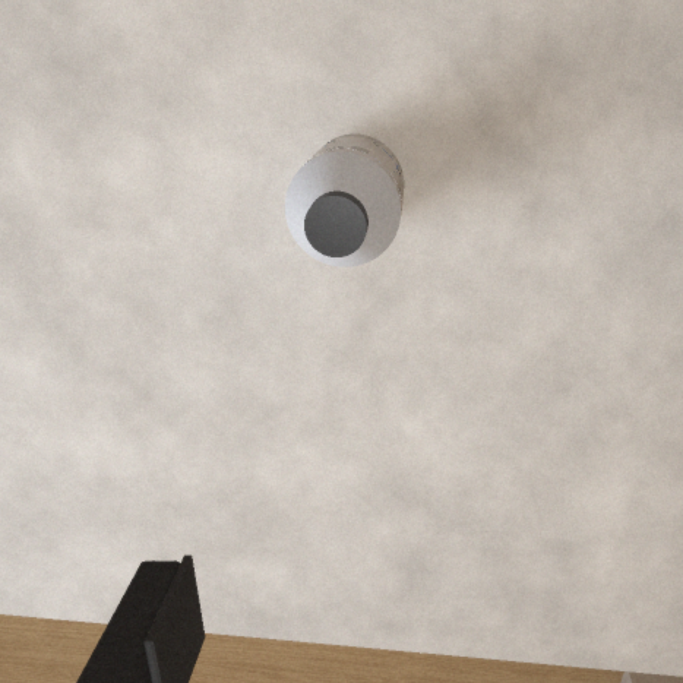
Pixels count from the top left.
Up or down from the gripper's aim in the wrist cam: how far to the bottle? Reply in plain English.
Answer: About 0.016 meters up.
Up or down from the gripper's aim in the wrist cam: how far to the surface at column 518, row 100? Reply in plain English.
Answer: About 0.052 meters up.
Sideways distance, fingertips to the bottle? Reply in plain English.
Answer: 0.048 meters to the left, approximately.
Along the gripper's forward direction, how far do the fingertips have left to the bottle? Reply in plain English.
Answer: 0.249 meters from the fingertips.
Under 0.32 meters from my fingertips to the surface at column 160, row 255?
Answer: No
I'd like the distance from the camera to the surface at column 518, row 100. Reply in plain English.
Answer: Roughly 0.455 meters.
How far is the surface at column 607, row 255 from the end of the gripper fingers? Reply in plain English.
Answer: Estimated at 0.395 meters.
